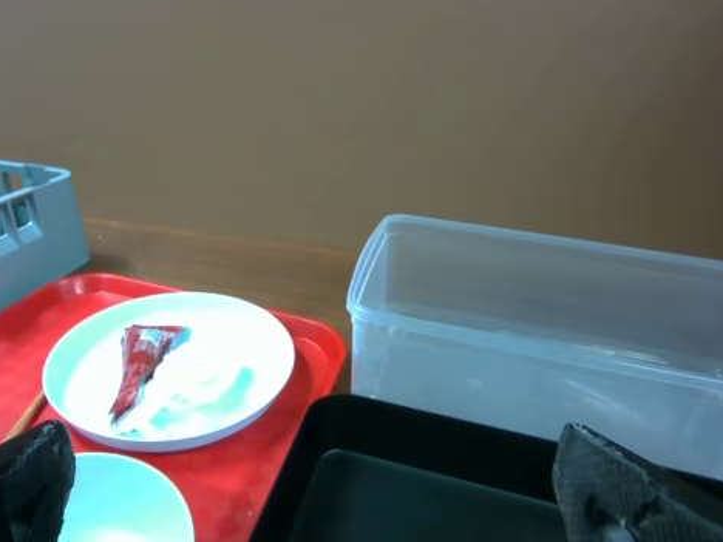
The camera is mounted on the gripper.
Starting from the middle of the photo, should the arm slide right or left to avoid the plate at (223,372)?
right
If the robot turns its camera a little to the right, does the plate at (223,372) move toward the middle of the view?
no
